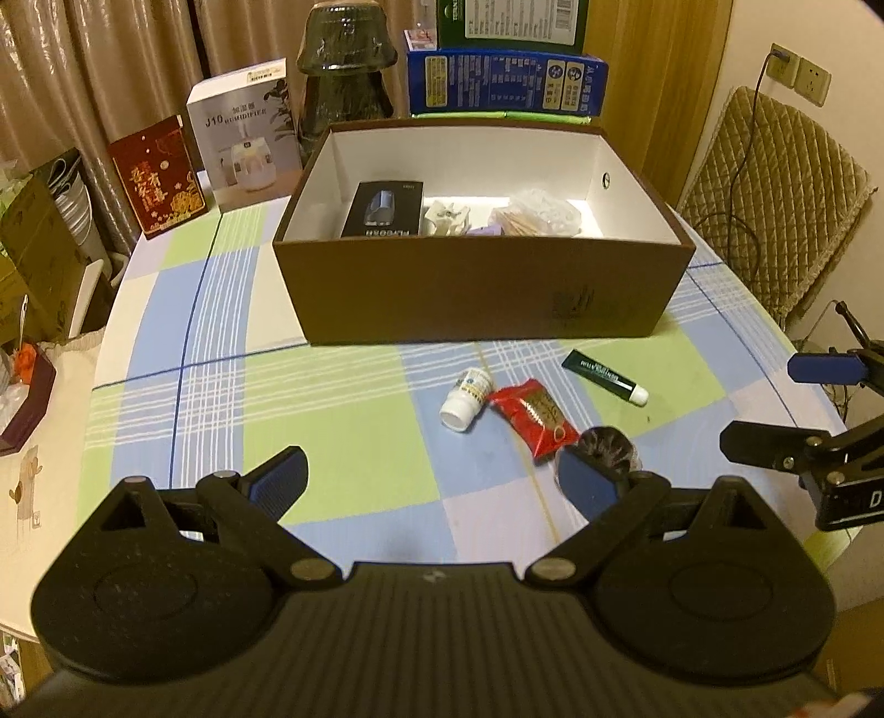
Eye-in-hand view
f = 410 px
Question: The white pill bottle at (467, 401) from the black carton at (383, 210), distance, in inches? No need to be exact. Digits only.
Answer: 9

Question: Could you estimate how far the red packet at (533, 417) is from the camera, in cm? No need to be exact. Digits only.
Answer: 30

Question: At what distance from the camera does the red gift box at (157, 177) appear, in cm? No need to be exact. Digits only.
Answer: 43

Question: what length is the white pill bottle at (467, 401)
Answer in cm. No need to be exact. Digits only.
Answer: 5

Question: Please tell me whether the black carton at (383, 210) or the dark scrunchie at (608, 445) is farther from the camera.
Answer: black carton

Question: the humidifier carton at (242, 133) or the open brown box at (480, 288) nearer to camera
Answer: open brown box

